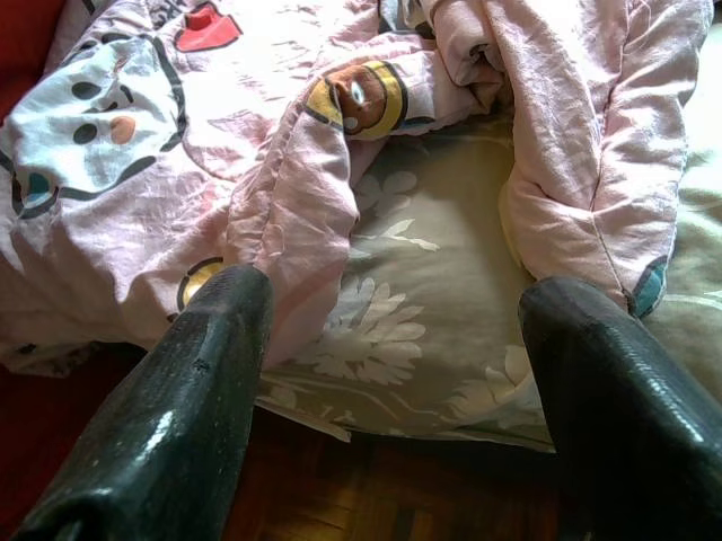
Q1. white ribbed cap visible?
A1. no

